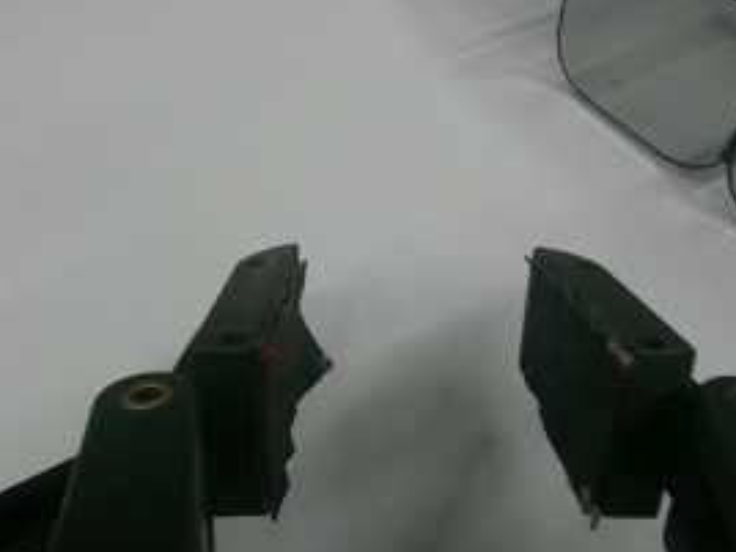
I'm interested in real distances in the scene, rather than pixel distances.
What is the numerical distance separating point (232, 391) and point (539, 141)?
0.124 m

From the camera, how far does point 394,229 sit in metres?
0.149

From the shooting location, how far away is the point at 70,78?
0.646 ft

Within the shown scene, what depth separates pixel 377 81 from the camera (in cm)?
18.6

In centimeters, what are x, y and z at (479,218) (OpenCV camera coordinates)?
(2.8, -1.4, 15.0)

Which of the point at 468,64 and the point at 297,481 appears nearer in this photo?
the point at 297,481

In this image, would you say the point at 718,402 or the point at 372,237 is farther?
the point at 372,237

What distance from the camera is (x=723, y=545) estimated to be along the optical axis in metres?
0.061

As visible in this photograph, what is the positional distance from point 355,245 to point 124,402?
0.086m

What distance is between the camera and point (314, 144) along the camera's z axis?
17.0 centimetres

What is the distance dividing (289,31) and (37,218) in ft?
0.341

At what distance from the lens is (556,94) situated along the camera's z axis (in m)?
0.176

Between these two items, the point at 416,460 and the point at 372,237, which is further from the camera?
the point at 372,237

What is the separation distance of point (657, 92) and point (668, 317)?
0.232 feet

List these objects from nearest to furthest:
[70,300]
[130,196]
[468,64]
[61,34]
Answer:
1. [70,300]
2. [130,196]
3. [468,64]
4. [61,34]

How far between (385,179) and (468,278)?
3.8cm

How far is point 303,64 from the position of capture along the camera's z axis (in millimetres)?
193

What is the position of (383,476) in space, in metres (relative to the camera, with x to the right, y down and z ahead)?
(0.003, 0.038, 0.112)

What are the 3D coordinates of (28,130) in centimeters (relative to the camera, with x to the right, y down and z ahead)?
(-10.5, -4.5, 18.2)

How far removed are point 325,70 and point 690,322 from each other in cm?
12.8

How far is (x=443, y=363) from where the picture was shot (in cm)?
12.6

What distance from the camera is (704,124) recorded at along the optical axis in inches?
6.21

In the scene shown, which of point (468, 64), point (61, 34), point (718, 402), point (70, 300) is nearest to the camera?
point (718, 402)
